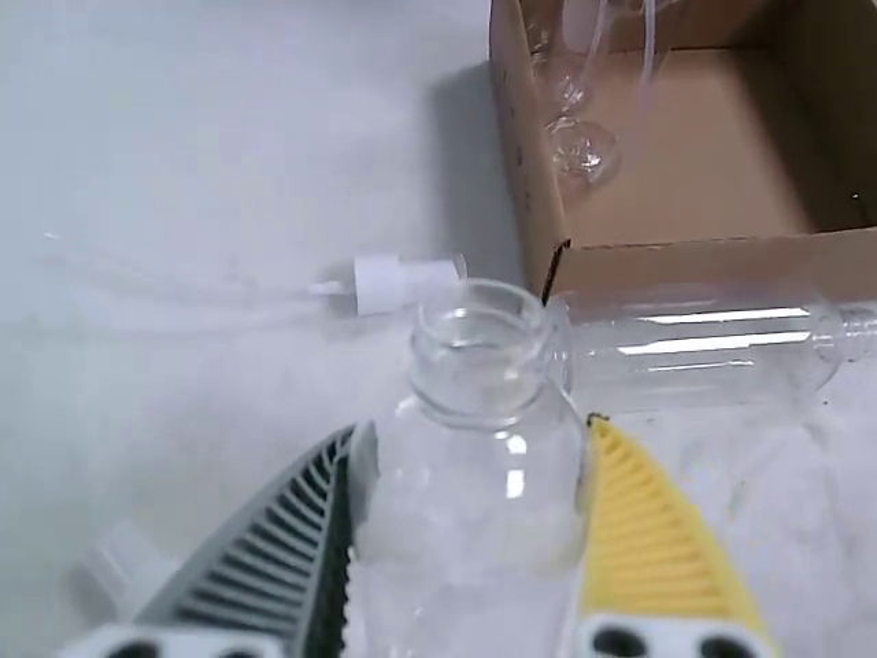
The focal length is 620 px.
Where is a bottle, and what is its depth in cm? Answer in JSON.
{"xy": [683, 346], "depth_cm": 23.7}
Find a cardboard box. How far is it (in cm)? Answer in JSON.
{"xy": [747, 185], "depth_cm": 27.5}
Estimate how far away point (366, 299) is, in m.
0.239
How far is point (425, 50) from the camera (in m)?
0.321
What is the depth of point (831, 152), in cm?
27.3
